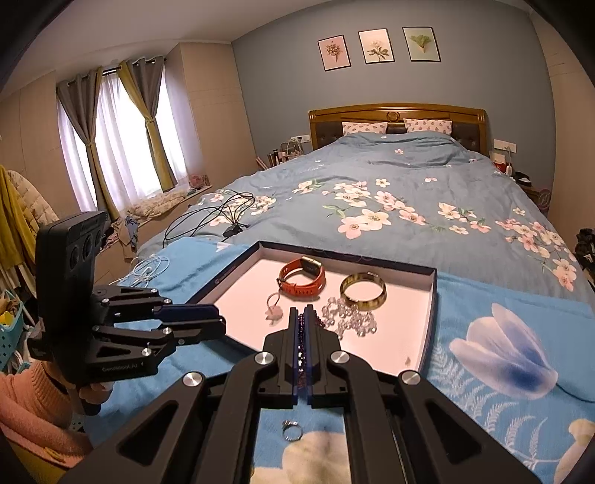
Tell me the distance from the viewpoint to pixel x=389, y=112. Tell me briefly.
Around 1.68 meters.
What's the distance from my viewpoint to pixel x=186, y=181? Tell me briefly.
Somewhere near 2.48 meters.
So how far away from us is pixel x=135, y=157 in this picture? Tell me briefly.
1.87 meters.
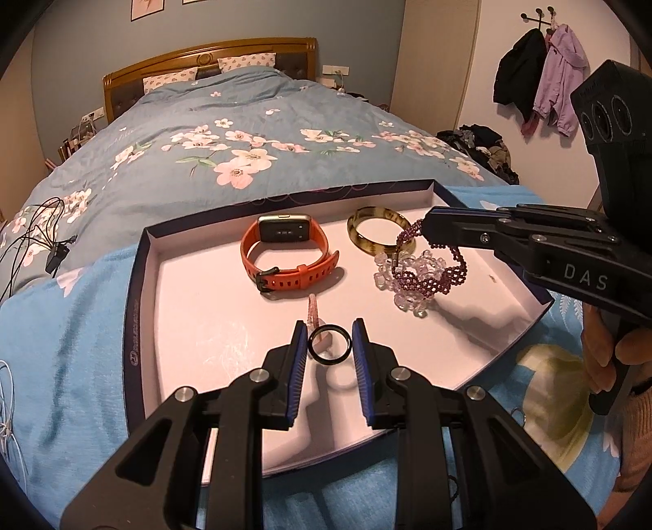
Tell me the distance from the viewpoint to pixel x=293, y=245. Tell me briefly.
Around 0.21 meters.
What's the distance from my viewpoint to pixel x=250, y=100? Tell me briefly.
Somewhere near 1.06 meters.
So how far away from us is pixel x=294, y=456 in this picture? Tell me briefly.
0.10 meters.
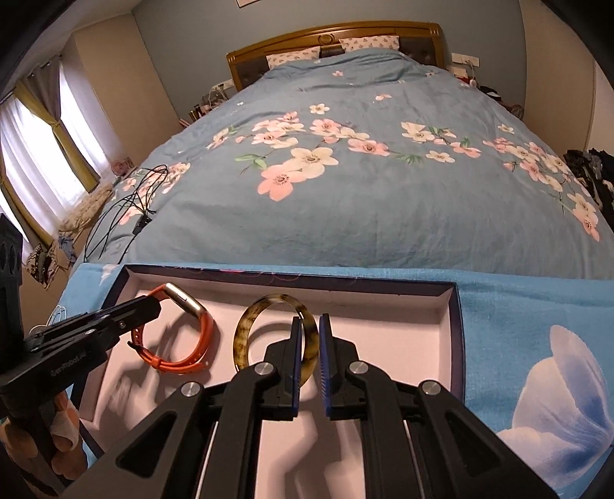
Tell me the distance from the viewpoint to pixel x=304, y=104. Tell me briefly.
Around 0.63 meters.
What's the distance from my viewpoint to pixel x=327, y=142? Tell me briefly.
Somewhere near 0.43 meters.
So how far away from us is pixel x=162, y=126 in this picture? Tell me briefly.
1.92 meters.
